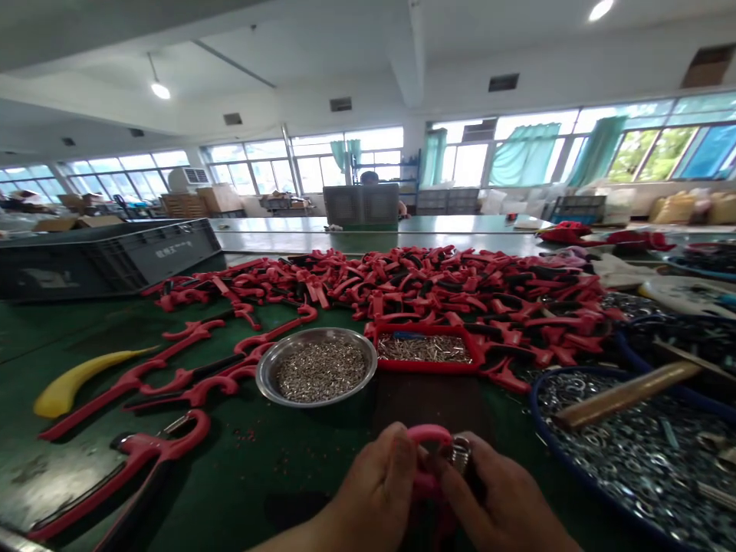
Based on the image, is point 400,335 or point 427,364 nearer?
point 427,364

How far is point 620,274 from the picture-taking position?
2.208ft

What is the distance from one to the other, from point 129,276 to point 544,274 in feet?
3.952

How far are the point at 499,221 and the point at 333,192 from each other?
14.856ft

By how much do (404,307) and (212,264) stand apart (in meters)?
1.125

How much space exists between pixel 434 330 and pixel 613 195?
269.57 inches

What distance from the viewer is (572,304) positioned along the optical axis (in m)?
0.560

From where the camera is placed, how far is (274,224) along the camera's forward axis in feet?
23.924

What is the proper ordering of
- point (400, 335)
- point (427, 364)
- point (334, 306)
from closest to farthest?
point (427, 364) → point (400, 335) → point (334, 306)

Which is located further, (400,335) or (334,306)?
(334,306)

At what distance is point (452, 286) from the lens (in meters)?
0.582

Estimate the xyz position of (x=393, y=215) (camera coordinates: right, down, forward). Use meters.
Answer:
(0.216, -0.673, 2.038)

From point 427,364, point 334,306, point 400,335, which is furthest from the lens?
point 334,306

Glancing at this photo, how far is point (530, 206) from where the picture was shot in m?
5.161

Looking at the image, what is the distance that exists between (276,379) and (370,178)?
2555 mm

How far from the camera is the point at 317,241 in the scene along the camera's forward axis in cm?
742.2

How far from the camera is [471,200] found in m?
5.269

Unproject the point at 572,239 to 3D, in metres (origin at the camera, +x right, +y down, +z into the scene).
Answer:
(1.020, -0.237, 1.202)

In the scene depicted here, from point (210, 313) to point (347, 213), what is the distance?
1.573 m

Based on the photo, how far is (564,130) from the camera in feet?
15.250

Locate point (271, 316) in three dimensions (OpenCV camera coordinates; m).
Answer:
(-0.253, 0.140, 0.617)

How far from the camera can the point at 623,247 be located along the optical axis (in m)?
0.949
